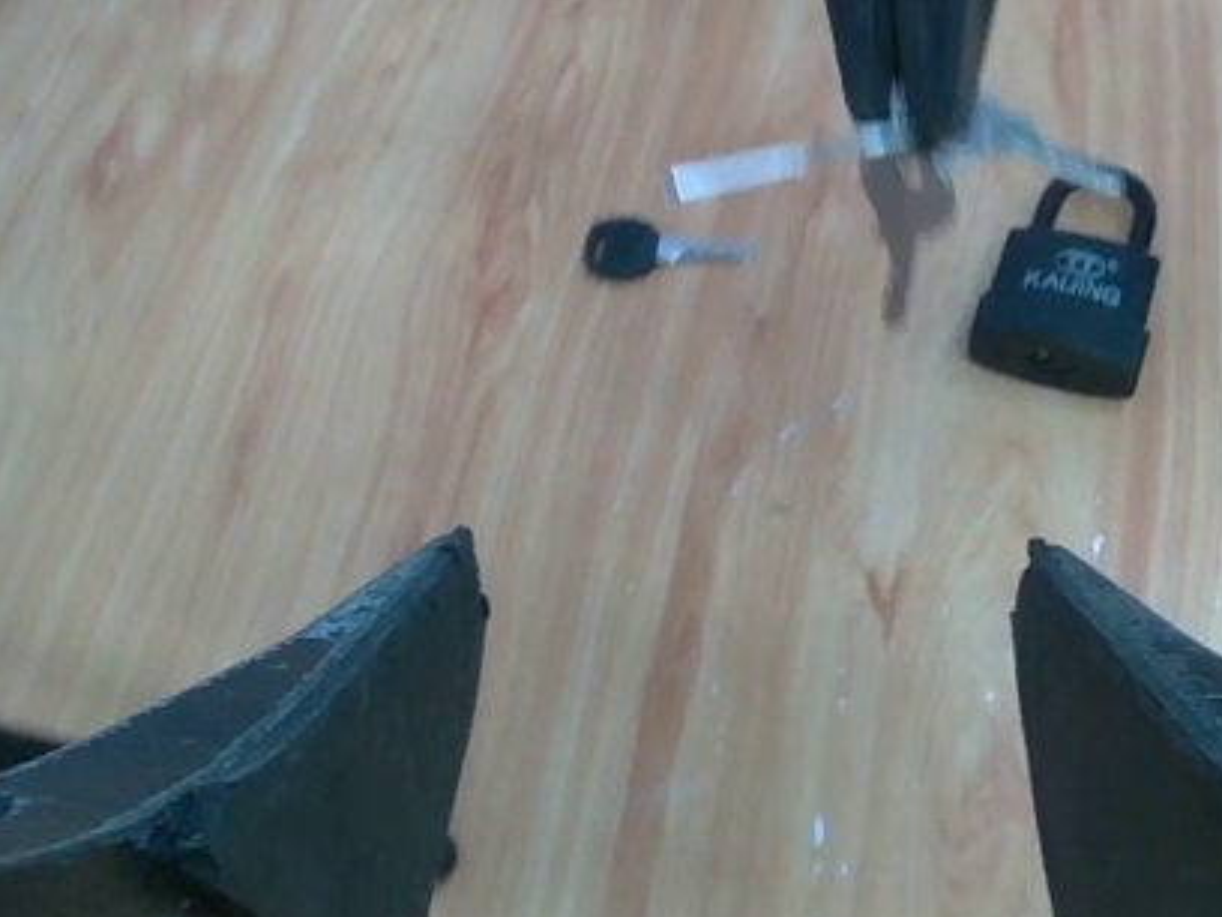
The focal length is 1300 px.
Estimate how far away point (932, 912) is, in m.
0.37
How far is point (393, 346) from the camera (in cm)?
48.5
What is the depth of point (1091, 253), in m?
0.43
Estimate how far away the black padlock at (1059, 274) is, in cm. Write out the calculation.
Actual size ≈ 5.1 cm
Edge pixels: (999, 259), (1150, 297)
Apparent size = √((1150 - 999)² + (297 - 259)²) = 156 px
Depth = focal length · actual size / apparent size = 1300 · 5.1 / 156 = 42.5 cm
